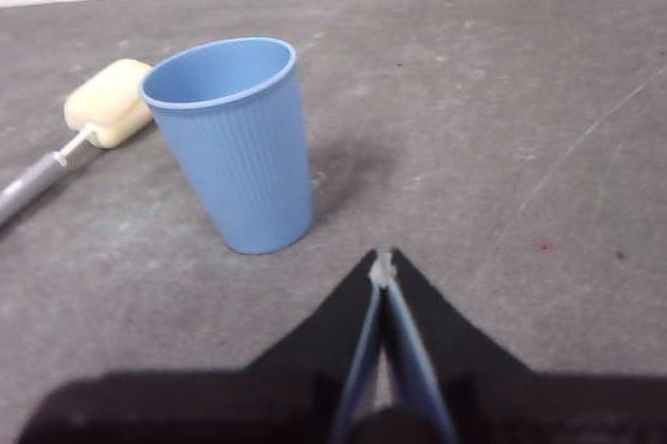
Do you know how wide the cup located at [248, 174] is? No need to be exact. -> About 7 cm
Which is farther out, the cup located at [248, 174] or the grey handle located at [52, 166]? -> The grey handle
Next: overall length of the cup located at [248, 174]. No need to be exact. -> About 12 cm
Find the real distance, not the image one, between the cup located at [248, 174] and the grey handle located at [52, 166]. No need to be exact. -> About 22 cm
